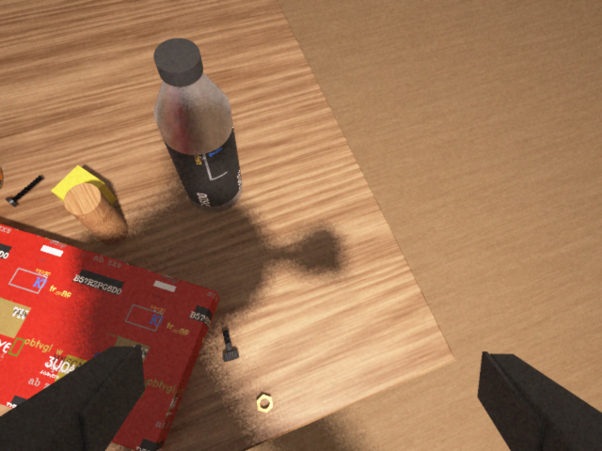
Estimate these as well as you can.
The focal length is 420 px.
> How much further along its pointing direction must the tool tip go to reach the level of the cylinder at (x=96, y=213)? Answer in mm. Leave out the unit.
226
> Shift the hand to face the bottle at (x=197, y=127): how much over and up or down? Answer in mm.
84 to the left / 76 up
> how much do i slide the jaws over and up or down so they're lined up on the cylinder at (x=96, y=213)
Answer in mm.
183 to the left / 5 up
